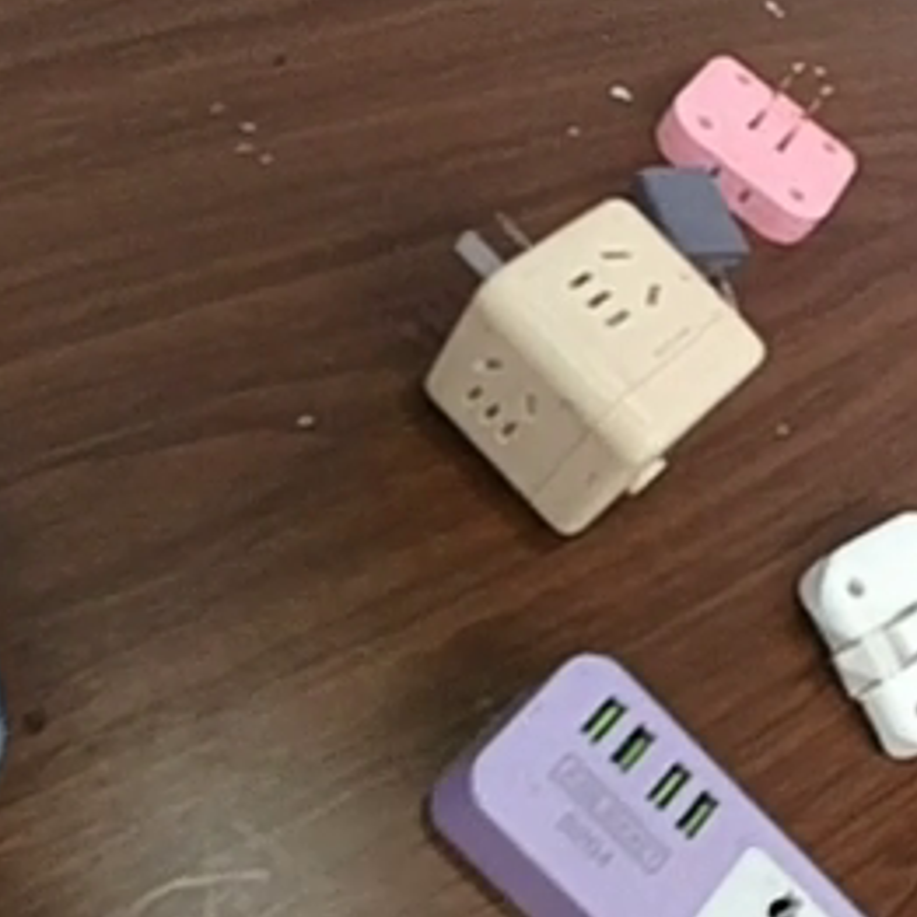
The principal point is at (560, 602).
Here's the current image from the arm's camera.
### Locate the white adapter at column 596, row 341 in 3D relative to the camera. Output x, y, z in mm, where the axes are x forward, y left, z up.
[269, -8, 60]

